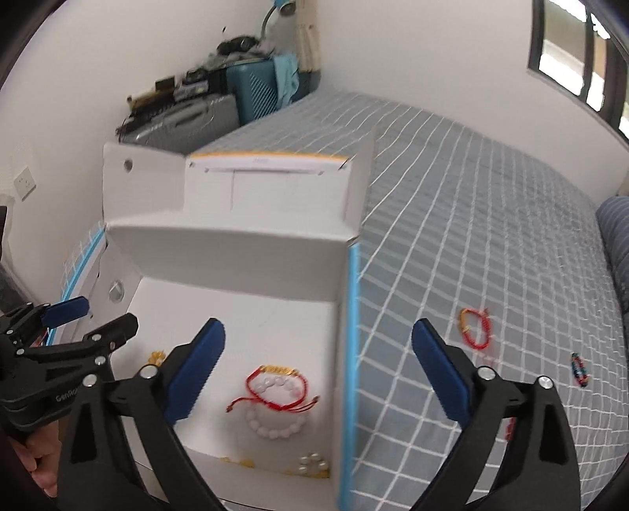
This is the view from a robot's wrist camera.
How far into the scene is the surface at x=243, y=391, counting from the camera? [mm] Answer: 231 millimeters
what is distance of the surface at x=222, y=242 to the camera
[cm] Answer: 23.9 centimeters
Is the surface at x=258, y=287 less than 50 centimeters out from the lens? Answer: yes
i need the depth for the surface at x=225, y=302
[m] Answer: 0.304 meters
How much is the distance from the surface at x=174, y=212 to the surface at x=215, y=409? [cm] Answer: 36.9 centimeters
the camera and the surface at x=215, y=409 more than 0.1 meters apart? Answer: yes
